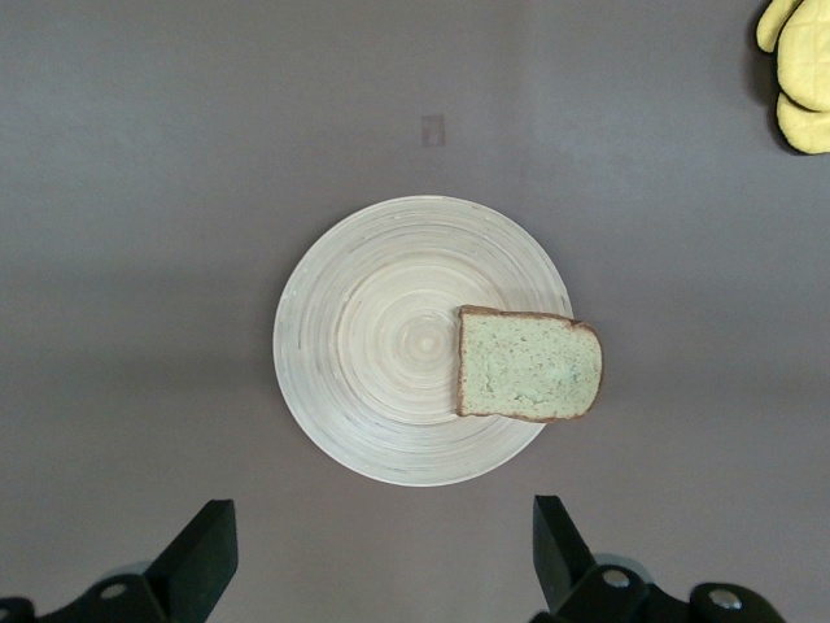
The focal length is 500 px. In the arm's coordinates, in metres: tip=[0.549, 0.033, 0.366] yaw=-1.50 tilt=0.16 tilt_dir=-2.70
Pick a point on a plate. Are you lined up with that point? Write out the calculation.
Plate: at (372, 297)
Spot straight below the gripper: (388, 297)
Gap right in the picture ≈ -0.016 m
Gap up in the picture ≈ 0.000 m
Picture right, in the arm's axes = (cos(yaw), sin(yaw)) = (cos(-1.50), sin(-1.50)) = (0.071, -0.997)
Picture up, in the arm's axes = (-sin(yaw), cos(yaw)) = (0.997, 0.071)
Move = gap right × picture right + gap up × picture up = -0.016 × (0.071, -0.997) + 0.000 × (0.997, 0.071) = (-0.001, 0.016) m
Goal = tip + move = (0.549, 0.033) + (-0.001, 0.016) = (0.548, 0.049) m
Length of the move = √((-0.001)² + 0.016²) = 0.016 m
Lined up (within 0.02 m)? 0.016 < 0.02, so yes
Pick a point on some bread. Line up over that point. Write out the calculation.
Bread: at (532, 366)
Spot straight below the gripper: (388, 297)
Gap right in the picture ≈ 0.140 m
Gap up in the picture ≈ -0.067 m
Picture right, in the arm's axes = (cos(yaw), sin(yaw)) = (cos(-1.50), sin(-1.50)) = (0.071, -0.997)
Picture up, in the arm's axes = (-sin(yaw), cos(yaw)) = (0.997, 0.071)
Move = gap right × picture right + gap up × picture up = 0.140 × (0.071, -0.997) + (-0.067) × (0.997, 0.071) = (-0.057, -0.144) m
Goal = tip + move = (0.549, 0.033) + (-0.057, -0.144) = (0.492, -0.111) m
Length of the move = √((-0.057)² + (-0.144)²) = 0.155 m
Already lined up (within 0.02 m)? 0.155 ≥ 0.02, so no
